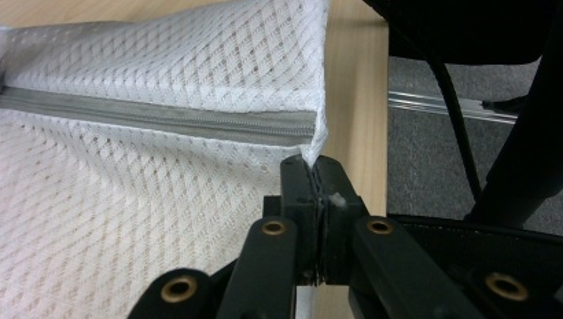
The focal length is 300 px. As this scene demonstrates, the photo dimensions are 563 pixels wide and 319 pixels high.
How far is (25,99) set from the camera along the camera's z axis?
173 millimetres

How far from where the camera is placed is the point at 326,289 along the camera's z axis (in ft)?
0.323

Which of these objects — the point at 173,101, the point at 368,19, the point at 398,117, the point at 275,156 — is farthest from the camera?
the point at 398,117

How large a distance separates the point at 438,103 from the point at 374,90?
105.5 centimetres

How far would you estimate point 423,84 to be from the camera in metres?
1.141

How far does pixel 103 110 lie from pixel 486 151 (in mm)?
1109

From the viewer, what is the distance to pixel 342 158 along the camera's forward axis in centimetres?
14.9

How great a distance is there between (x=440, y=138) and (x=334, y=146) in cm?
98.3

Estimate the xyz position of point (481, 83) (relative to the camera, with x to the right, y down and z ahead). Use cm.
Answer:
(79.7, -30.4, 117.0)

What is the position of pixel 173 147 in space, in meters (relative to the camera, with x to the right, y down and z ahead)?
(-0.051, -0.006, 0.142)

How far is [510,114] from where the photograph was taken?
3.417ft

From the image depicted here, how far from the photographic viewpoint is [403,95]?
110.4 cm

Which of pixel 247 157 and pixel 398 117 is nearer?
pixel 247 157

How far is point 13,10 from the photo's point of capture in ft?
0.778

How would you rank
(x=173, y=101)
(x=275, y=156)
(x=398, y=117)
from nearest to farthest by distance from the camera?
(x=275, y=156), (x=173, y=101), (x=398, y=117)

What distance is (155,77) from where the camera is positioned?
0.162m

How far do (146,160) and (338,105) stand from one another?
106 mm

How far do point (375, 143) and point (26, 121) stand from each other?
195mm

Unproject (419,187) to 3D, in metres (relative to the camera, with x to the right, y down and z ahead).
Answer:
(0.410, 0.084, 0.879)

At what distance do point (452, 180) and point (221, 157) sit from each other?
933mm

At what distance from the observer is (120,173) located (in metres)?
0.137

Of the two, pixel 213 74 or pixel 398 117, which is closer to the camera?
pixel 213 74

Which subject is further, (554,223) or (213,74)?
(554,223)
